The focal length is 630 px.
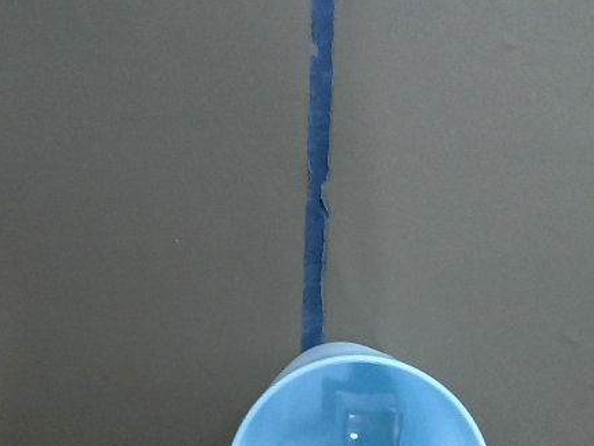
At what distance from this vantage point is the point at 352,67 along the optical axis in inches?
10.44

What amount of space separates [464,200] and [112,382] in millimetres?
167

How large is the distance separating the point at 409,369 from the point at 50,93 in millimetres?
191

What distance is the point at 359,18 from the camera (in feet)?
0.870

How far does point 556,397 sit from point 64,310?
0.209 metres

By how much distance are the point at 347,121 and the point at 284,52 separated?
40 mm

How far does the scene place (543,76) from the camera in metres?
0.264

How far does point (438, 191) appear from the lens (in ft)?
0.867

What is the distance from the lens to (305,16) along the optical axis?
0.872 feet

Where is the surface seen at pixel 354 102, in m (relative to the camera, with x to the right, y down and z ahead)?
(0.024, -0.051, 0.265)

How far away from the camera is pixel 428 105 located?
0.868ft

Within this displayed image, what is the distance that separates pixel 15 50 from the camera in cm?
26.8

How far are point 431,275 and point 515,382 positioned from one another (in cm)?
5.6

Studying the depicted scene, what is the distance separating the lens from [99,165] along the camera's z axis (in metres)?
0.267

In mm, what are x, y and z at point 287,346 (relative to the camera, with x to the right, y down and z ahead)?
(-4, 52, 265)

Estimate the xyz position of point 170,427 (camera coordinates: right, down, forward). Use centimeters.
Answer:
(-5.3, 8.6, 26.5)

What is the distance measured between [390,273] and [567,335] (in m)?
0.077

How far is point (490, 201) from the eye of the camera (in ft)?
0.865
